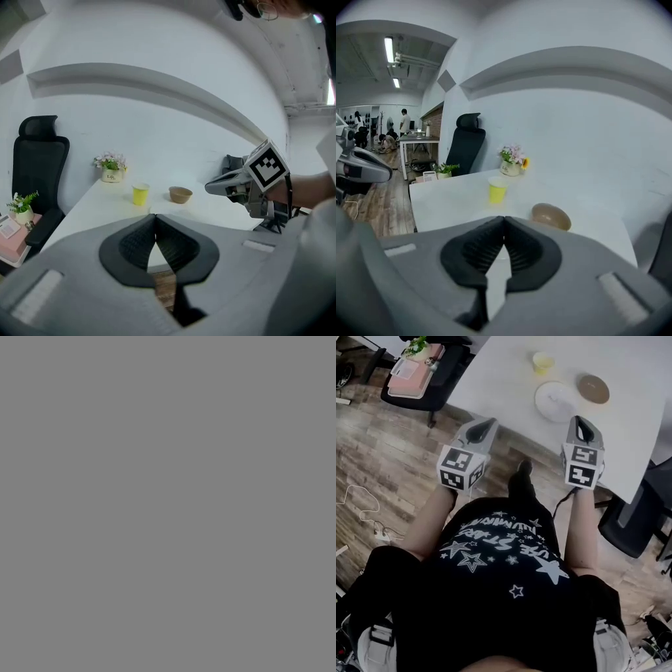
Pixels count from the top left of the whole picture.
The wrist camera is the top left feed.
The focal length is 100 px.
the surface at (234,216) depth - 0.372 m.
farthest of the surface at (91,134) and the cup seen at (139,194) - The surface at (91,134).
farther object (the surface at (105,102) | the surface at (171,230)) - The surface at (105,102).
the surface at (175,228) range from camera - 0.078 m.
depth of the surface at (104,223) - 0.220 m.
